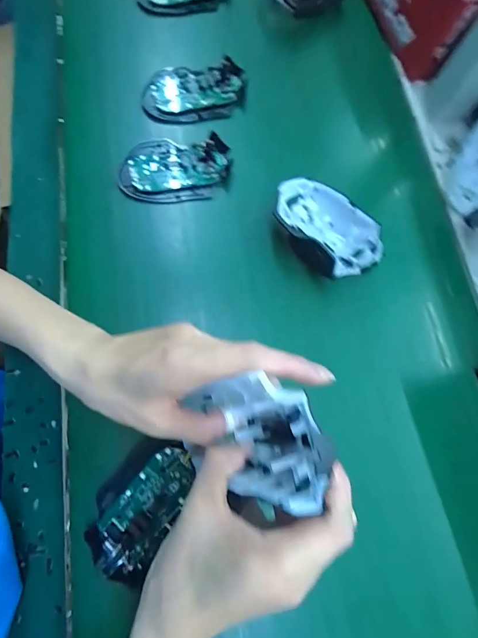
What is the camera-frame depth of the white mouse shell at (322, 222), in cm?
33.1
